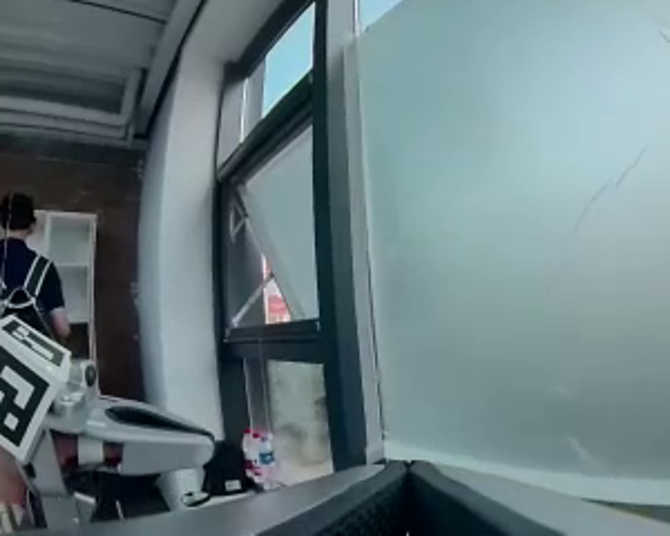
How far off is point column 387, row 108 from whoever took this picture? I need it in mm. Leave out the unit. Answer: 880
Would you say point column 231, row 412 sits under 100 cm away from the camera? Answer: no
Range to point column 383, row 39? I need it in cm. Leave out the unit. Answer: 91.3
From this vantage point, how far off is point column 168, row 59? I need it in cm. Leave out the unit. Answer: 181.6
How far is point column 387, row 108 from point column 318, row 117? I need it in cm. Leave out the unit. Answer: 20.4
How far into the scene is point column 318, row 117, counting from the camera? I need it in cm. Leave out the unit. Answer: 95.5
